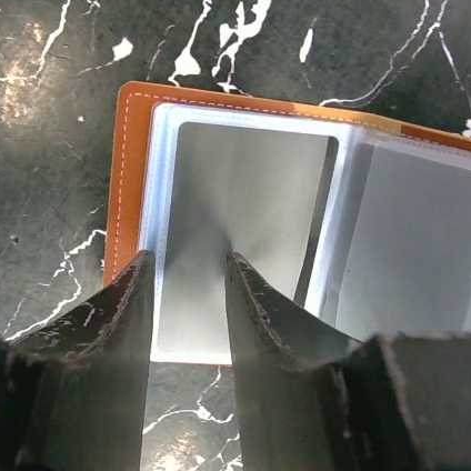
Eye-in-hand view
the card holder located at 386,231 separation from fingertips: 6.3 cm.
